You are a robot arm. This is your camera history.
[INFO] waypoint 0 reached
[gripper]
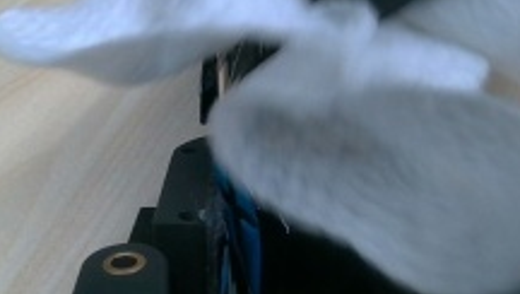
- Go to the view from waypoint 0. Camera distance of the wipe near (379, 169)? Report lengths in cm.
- Around 7.9 cm.
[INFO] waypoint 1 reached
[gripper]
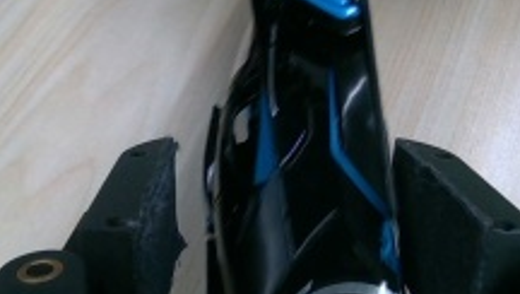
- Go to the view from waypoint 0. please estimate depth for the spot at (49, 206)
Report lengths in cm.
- Around 14.5 cm.
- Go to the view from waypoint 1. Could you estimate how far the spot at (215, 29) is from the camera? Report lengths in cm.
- Around 18.5 cm.
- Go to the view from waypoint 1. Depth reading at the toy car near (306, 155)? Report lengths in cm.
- Around 8.4 cm.
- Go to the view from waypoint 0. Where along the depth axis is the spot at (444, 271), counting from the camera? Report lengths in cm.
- Around 6.4 cm.
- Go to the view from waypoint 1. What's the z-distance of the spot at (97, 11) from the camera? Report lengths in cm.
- Around 18.9 cm.
